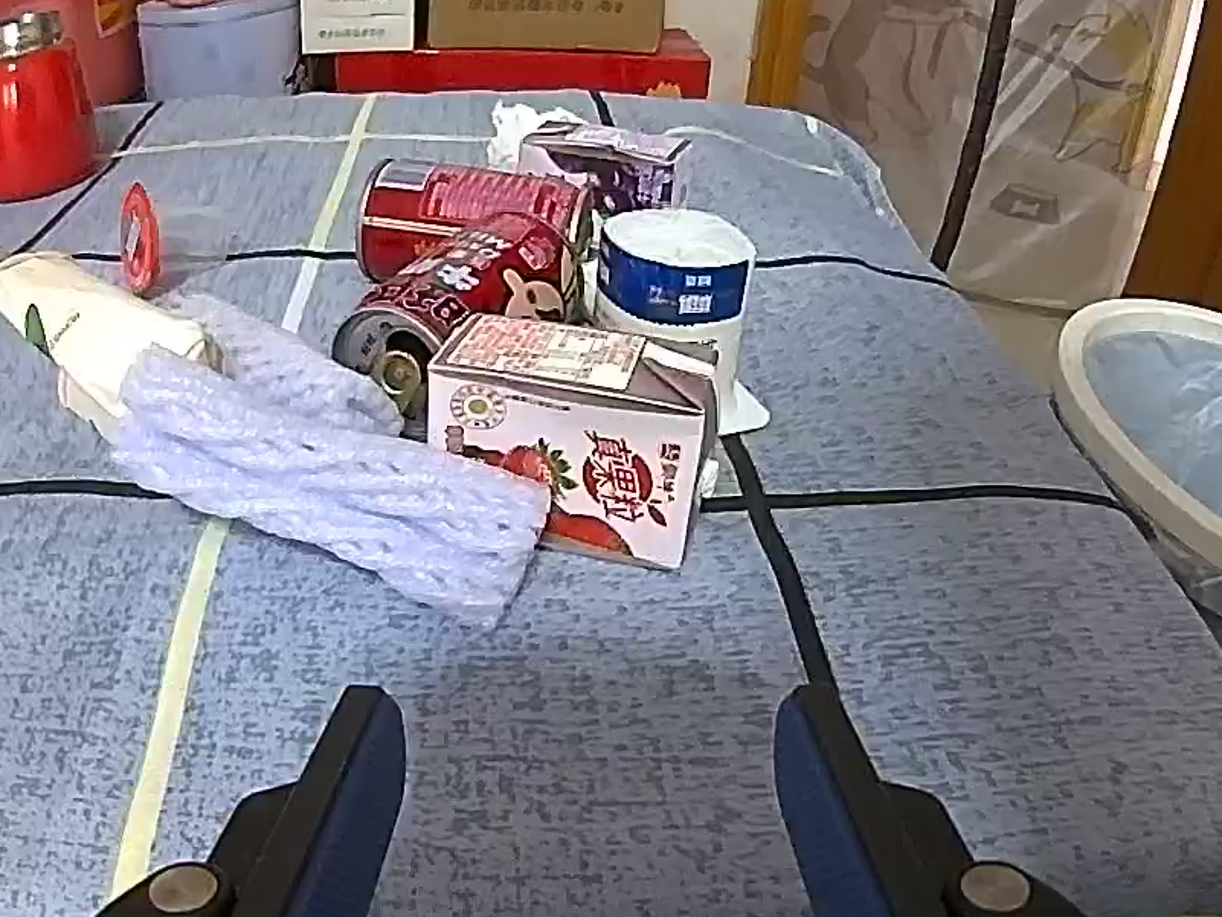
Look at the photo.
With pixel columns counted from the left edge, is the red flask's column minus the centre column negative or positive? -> negative
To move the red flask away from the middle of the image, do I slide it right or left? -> left
